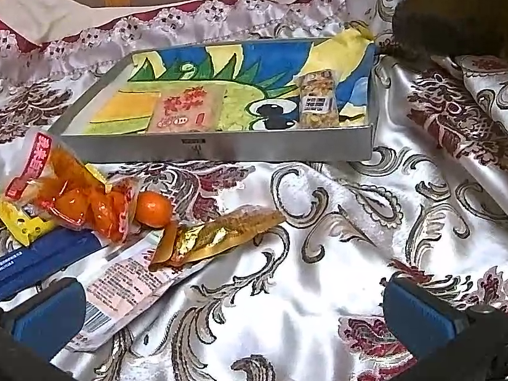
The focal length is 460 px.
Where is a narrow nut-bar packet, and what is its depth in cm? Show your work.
Location: (183, 245)
Edges: (156, 248), (284, 219)
Size in pixels = sqrt((284 - 156)^2 + (248 - 219)^2) = 131 px
True size: about 10.0 cm
Distance from the camera = focal length * true size / size in pixels = 460 * 10.0 / 131 = 35.1 cm
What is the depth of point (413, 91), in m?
0.475
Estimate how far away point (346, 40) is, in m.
0.592
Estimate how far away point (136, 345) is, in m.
0.265
